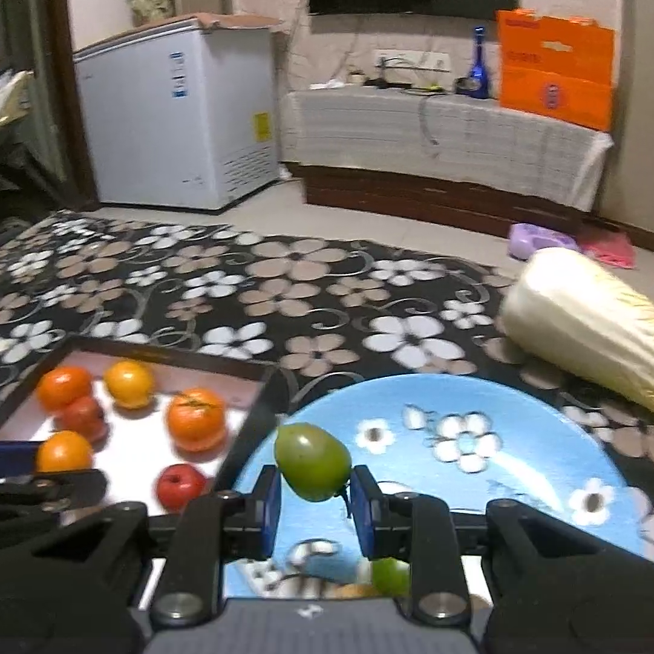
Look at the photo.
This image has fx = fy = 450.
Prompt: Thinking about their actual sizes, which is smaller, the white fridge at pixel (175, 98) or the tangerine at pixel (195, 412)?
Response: tangerine

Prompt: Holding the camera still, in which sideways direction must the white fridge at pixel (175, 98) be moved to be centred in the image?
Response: right

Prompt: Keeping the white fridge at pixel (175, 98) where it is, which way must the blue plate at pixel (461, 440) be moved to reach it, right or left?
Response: left

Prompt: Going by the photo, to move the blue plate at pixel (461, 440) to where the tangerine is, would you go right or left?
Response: left

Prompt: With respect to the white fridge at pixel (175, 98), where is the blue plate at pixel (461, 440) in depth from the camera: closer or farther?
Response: closer

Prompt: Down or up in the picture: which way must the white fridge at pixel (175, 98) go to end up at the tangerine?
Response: down

